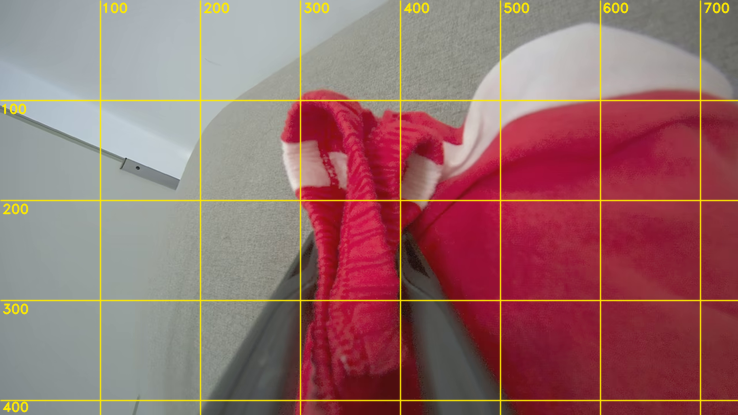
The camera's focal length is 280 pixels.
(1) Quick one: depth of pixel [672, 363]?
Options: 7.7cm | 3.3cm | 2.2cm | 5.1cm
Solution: 7.7cm
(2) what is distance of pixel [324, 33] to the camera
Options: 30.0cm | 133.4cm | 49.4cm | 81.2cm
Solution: 49.4cm
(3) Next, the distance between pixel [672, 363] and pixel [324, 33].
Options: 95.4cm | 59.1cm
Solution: 59.1cm
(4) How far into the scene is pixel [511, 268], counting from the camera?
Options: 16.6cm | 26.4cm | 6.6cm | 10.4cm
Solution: 10.4cm
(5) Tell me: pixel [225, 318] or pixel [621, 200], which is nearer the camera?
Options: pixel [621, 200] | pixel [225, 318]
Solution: pixel [621, 200]
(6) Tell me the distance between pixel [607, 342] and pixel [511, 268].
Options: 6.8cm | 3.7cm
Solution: 3.7cm
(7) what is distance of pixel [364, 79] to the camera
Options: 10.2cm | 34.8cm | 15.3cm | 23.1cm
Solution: 23.1cm
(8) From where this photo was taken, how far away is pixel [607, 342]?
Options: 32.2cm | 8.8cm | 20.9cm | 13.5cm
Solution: 8.8cm
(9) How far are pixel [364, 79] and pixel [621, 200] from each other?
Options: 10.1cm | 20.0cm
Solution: 20.0cm
